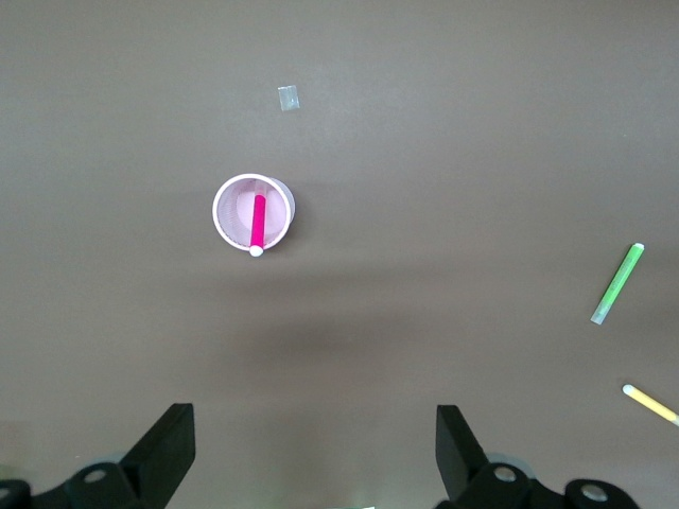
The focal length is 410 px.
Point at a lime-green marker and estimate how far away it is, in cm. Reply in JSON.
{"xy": [634, 251], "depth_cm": 58.8}
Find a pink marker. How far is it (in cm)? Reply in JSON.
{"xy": [258, 204], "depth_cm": 52.6}
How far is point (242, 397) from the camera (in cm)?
63.1
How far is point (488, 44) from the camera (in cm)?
53.8
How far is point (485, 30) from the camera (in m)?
0.534
